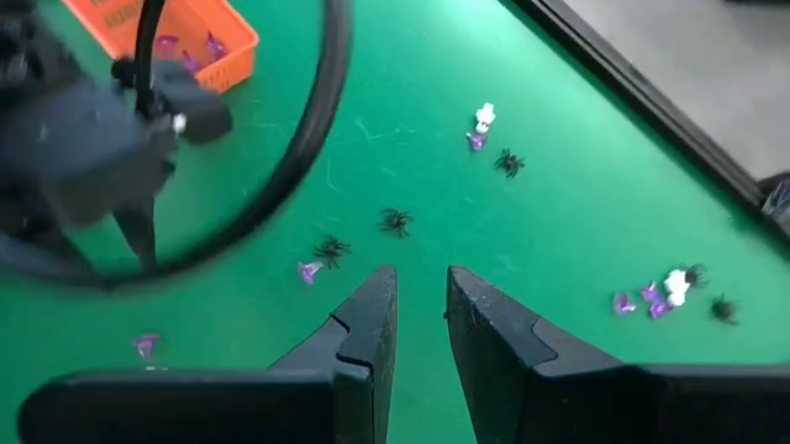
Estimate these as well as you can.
How far must the jaws travel forward to reach the level of the orange tray located at column 228, row 68, in cm? Return JSON. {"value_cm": 30.8}
By how much, and which way, is the small purple trinket located at column 309, row 269 off to the side of the gripper, in cm? Return JSON. Positive means left. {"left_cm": 8.8}
Is the separation between the black spider located at column 509, row 164 and the tool tip below 20 cm? Return JSON. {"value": false}
Please say if the orange tray located at column 228, row 68 is on the left or right of the tool. Return JSON. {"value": "left"}
